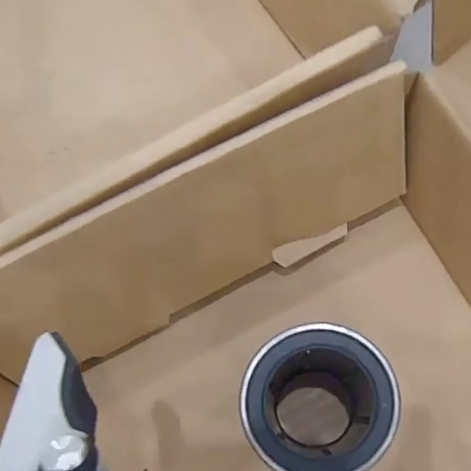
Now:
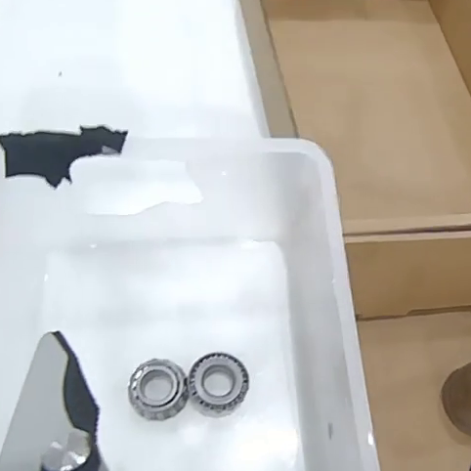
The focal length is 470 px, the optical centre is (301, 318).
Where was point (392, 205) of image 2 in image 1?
[120, 156]
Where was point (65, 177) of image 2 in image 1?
out of view
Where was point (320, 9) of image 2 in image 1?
out of view
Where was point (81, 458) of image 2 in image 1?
on the gripper
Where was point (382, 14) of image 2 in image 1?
out of view
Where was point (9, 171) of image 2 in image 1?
out of view
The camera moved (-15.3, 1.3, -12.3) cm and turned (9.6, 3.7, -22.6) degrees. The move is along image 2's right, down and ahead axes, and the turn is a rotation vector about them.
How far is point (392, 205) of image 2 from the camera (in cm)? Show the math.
In image 1: (120, 156)
Lens distortion: small
With the camera's turn undone = (120, 156) rotated by (-9.6, -3.7, 22.6) degrees = (155, 176)
Parallax in x = 155 - 392 = -237 px
Pixels from centre = 155 - 301 = -146 px
Depth = (focal length * move right - pixels from centre * move ahead) / parallax = (470 * (-15.3) - (-146) * (-12.3)) / (-237) = (-7191 - 1795.8) / (-237) = -8986.8 / (-237) = 37.9 cm
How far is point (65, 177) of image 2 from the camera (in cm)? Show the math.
In image 1: out of view, so can't triangulate
Depth ≈ 27.6 cm
